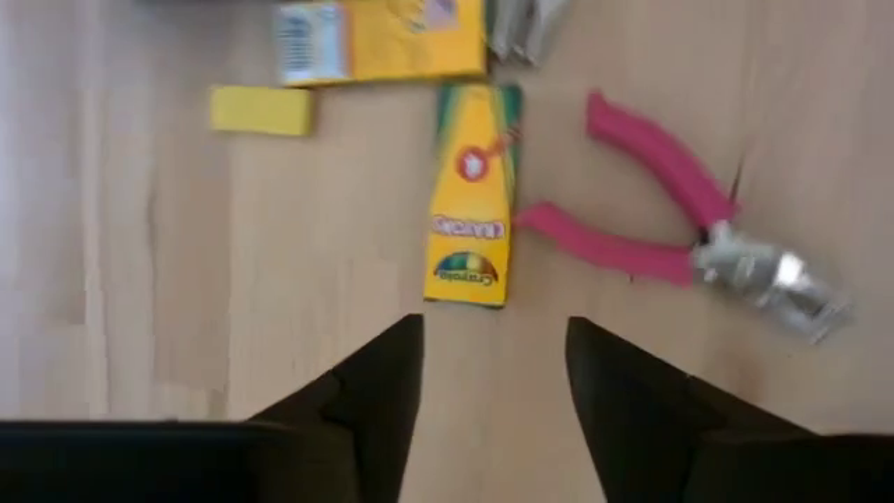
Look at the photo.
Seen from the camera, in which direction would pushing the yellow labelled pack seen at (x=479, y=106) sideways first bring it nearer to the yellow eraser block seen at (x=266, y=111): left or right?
Left

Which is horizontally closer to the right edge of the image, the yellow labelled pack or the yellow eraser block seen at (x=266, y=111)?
The yellow labelled pack

